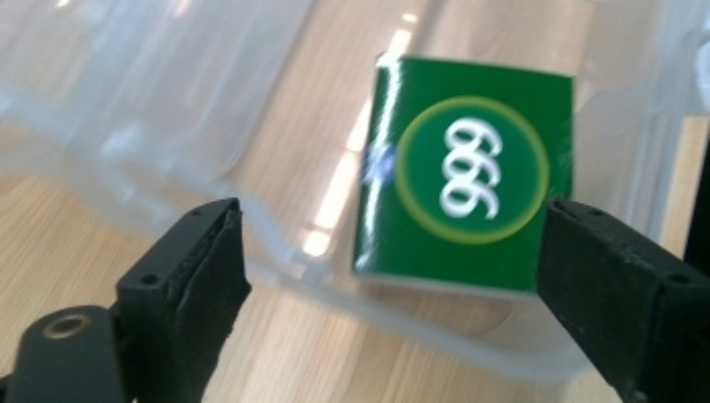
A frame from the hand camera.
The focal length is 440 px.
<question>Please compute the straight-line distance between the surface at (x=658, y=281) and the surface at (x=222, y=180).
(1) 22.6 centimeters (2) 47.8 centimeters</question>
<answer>1</answer>
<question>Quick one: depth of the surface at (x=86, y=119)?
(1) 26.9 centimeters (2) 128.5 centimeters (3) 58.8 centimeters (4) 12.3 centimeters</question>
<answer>1</answer>
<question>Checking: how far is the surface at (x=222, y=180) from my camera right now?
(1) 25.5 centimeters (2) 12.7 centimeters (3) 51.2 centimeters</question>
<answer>1</answer>
